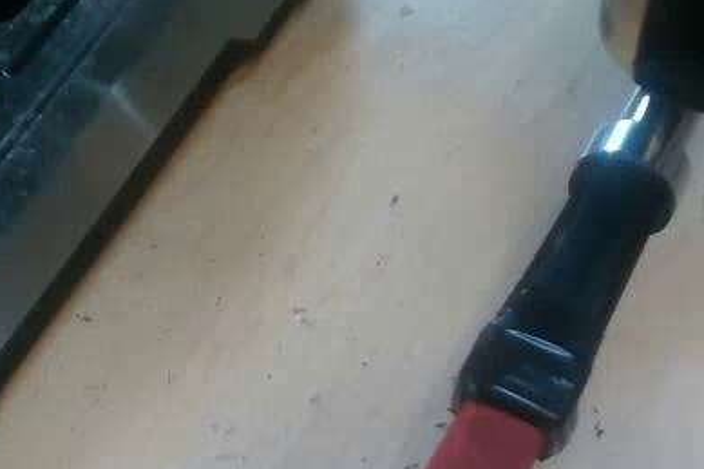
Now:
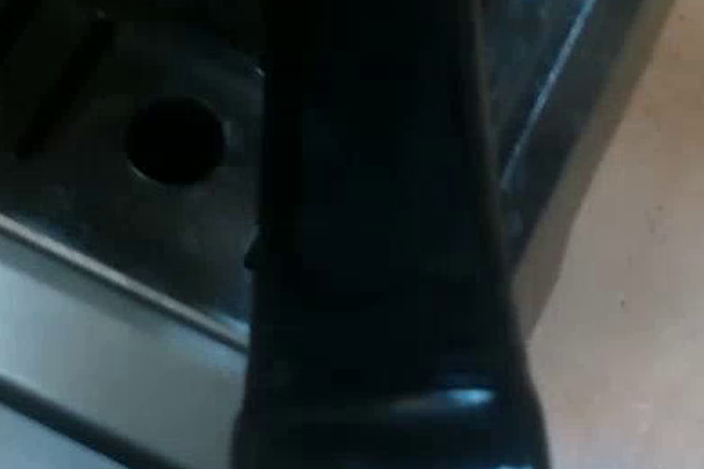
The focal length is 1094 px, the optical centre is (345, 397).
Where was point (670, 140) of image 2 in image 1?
[125, 334]
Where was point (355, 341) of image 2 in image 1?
out of view
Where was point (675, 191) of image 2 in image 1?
[120, 372]
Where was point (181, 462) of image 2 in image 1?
out of view
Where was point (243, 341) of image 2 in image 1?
out of view
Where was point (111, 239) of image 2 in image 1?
out of view
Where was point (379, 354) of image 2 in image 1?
out of view
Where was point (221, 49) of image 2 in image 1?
out of view
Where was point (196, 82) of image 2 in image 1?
out of view
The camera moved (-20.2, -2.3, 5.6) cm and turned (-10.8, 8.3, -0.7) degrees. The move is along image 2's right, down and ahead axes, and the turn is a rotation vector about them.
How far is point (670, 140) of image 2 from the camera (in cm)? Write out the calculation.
Same point in image 1: (125, 334)
Lens distortion: small
With the camera's turn undone = (125, 334) rotated by (10.8, -8.3, 0.7) degrees = (-54, 111)
Disparity in x = -54 - 670 = -724 px
Pixels from centre = -54 - 345 = -399 px
Depth = (focal length * move right - pixels from centre * move ahead) / disparity = (1094 * (-20.2) - (-399) * 5.6) / (-724) = (-22098.8 - (-2234.4)) / (-724) = -19864.4 / (-724) = 27.4 cm
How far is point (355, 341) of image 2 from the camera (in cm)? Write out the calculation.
Same point in image 1: out of view, so can't triangulate
Estimated depth ~ 9.3 cm
